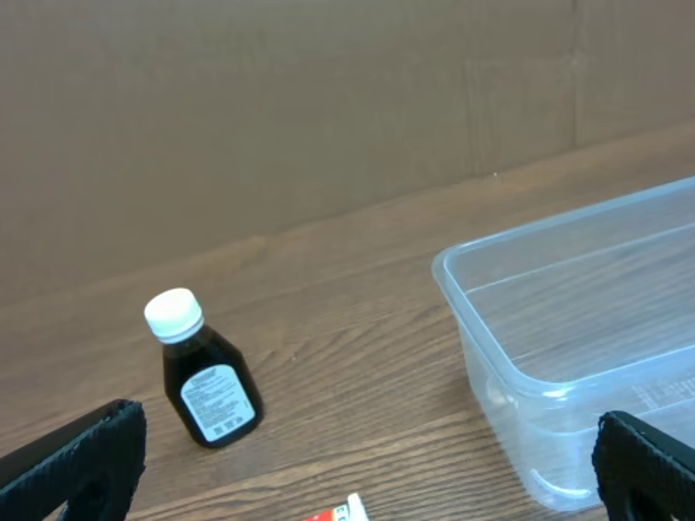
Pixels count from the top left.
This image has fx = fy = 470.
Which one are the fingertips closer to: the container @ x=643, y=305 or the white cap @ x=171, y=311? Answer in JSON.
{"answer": "white cap"}
